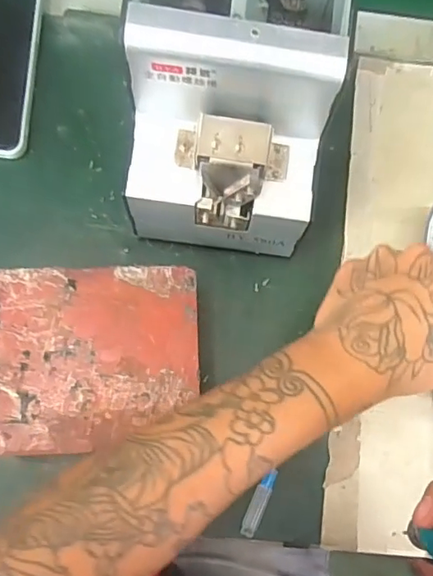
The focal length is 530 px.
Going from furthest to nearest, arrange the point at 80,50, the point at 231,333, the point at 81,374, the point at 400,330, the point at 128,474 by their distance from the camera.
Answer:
the point at 80,50, the point at 231,333, the point at 81,374, the point at 400,330, the point at 128,474

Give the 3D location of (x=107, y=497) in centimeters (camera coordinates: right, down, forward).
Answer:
(-5.8, 11.1, 26.5)

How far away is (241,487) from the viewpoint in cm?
28.6

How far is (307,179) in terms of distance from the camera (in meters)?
0.366

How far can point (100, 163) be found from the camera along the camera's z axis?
1.494ft

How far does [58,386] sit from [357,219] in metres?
0.268

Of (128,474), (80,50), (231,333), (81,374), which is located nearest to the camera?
(128,474)

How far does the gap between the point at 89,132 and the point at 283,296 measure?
20.5 cm

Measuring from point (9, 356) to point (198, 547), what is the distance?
12.18 inches

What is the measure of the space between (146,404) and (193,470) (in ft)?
0.305

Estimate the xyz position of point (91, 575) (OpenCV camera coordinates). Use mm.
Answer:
(-64, 147, 250)

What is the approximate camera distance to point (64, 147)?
0.455 metres

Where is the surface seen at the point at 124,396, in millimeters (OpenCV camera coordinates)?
(-64, 76, 361)

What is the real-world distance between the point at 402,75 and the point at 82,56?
264mm

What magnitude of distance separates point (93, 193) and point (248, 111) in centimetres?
15.2

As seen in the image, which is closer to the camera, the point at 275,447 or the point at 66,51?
the point at 275,447

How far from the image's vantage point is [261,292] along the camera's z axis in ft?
1.398

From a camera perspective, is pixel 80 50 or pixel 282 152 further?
pixel 80 50

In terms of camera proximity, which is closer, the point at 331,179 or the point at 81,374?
the point at 81,374

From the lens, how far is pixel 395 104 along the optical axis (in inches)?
18.61

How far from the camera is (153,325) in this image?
0.374 meters

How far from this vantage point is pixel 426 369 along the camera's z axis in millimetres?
315

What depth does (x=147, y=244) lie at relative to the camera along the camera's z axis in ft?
1.426
